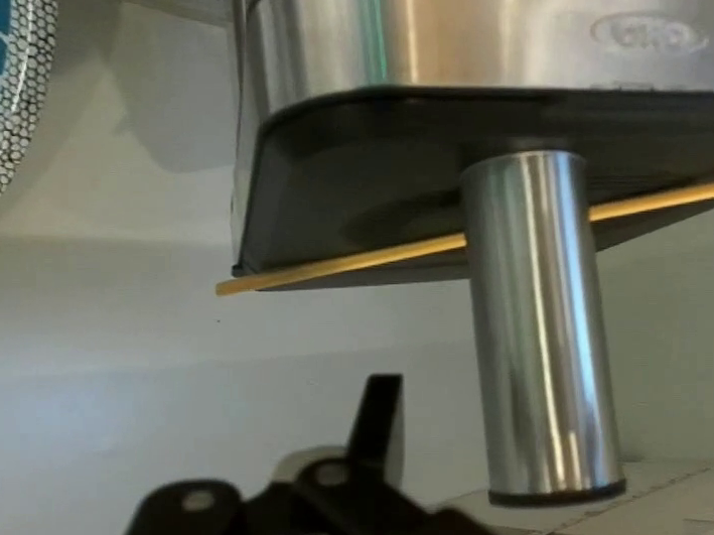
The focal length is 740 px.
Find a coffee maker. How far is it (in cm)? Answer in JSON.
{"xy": [505, 40], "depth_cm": 15.5}
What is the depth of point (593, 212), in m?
0.233
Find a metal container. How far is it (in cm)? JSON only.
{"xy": [535, 313], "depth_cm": 16.8}
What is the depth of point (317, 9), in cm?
15.1
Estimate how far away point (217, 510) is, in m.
0.104
